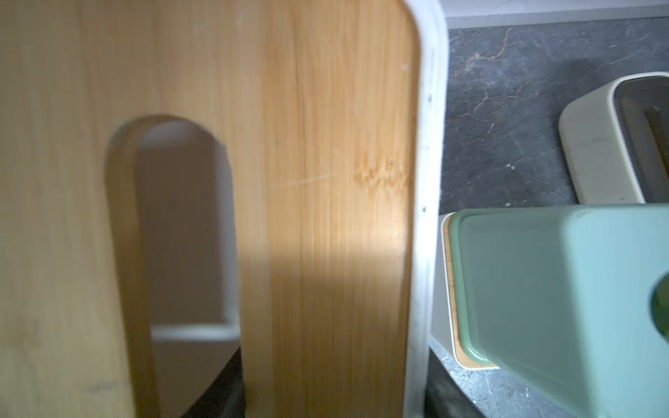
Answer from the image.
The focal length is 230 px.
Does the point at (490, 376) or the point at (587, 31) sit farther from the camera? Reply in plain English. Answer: For the point at (490, 376) versus the point at (587, 31), the deeper object is the point at (587, 31).
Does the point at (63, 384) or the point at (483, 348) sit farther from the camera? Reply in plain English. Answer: For the point at (63, 384) versus the point at (483, 348), the deeper object is the point at (483, 348).
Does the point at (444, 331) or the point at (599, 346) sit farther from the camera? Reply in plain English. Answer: For the point at (444, 331) versus the point at (599, 346), the deeper object is the point at (444, 331).
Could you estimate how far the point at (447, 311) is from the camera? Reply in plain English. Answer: The point at (447, 311) appears at a camera distance of 21.3 cm.
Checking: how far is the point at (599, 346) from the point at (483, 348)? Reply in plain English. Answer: The direct distance between the point at (599, 346) and the point at (483, 348) works out to 8.0 cm.
